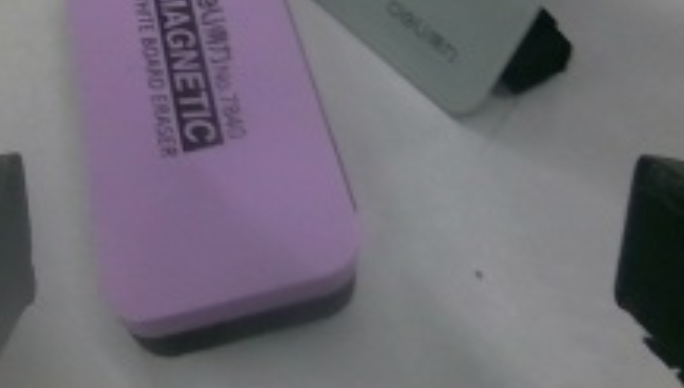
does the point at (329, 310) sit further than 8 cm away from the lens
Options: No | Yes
Yes
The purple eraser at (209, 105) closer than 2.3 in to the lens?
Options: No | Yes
No
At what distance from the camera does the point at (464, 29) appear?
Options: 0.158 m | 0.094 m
0.158 m
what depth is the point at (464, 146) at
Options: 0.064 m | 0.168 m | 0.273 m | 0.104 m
0.168 m
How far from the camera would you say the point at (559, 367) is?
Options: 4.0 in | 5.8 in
5.8 in
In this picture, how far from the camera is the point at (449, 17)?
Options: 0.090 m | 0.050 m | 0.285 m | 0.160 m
0.160 m
